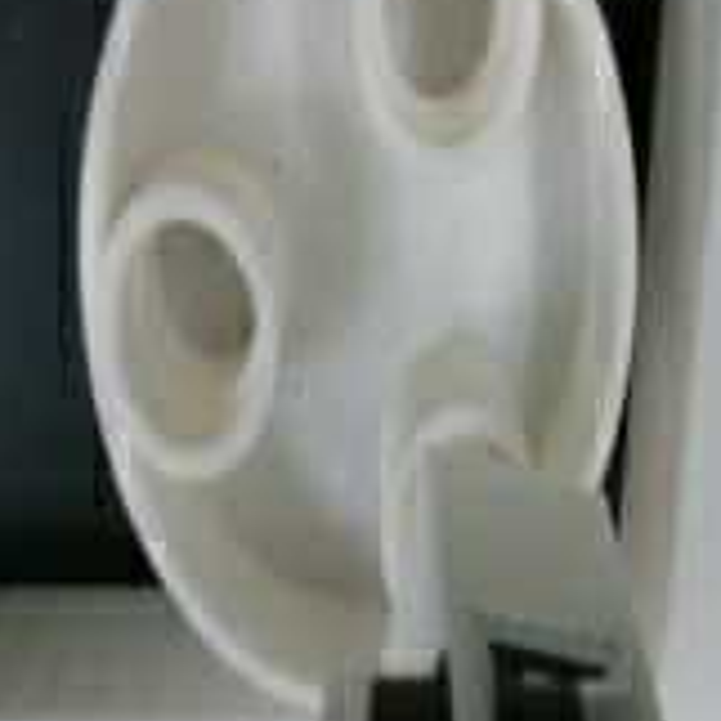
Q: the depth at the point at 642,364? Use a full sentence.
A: The photo places the point at 642,364 at a depth of 15.5 cm.
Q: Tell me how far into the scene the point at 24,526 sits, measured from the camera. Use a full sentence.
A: The camera is separated from the point at 24,526 by 17.4 cm.
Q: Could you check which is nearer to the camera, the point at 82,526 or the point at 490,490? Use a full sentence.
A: Between the point at 82,526 and the point at 490,490, the one closer to the camera is the point at 490,490.
